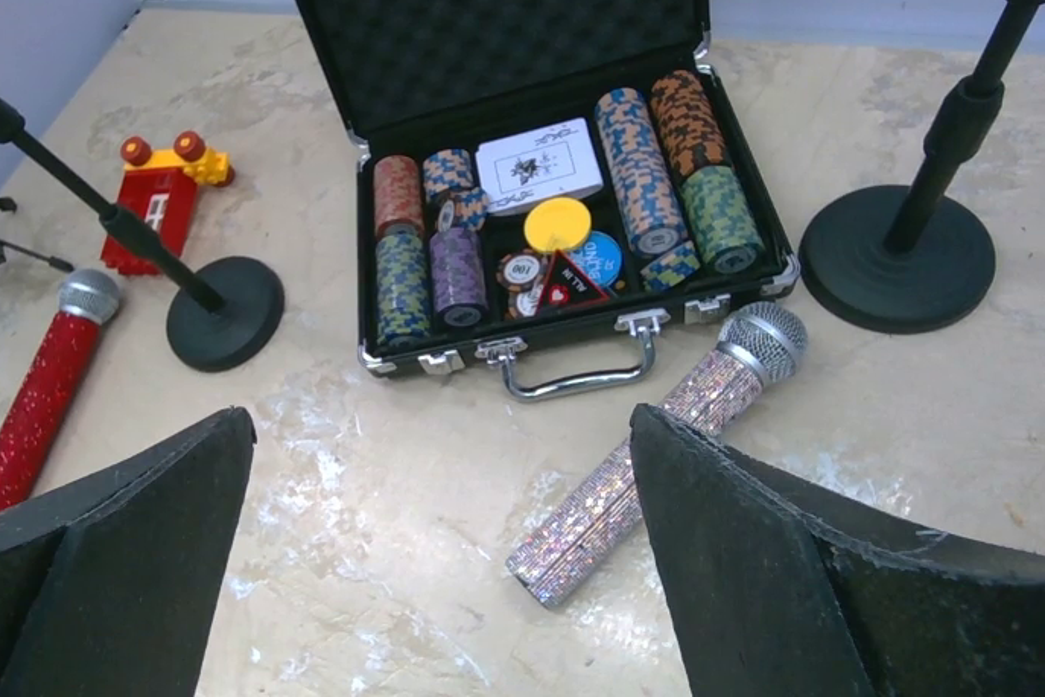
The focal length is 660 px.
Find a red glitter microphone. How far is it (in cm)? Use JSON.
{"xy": [87, 292], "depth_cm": 58.1}
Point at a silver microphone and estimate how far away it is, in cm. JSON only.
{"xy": [755, 358], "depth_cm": 39.1}
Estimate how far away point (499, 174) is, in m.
0.53
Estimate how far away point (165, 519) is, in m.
0.10
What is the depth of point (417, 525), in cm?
44.7
